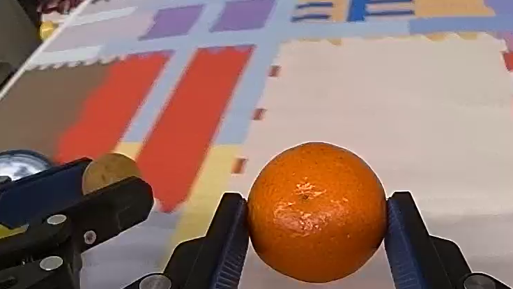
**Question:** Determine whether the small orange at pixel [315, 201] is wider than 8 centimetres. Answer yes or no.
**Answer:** no

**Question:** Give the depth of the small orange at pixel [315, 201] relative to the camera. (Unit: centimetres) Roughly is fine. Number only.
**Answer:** 11

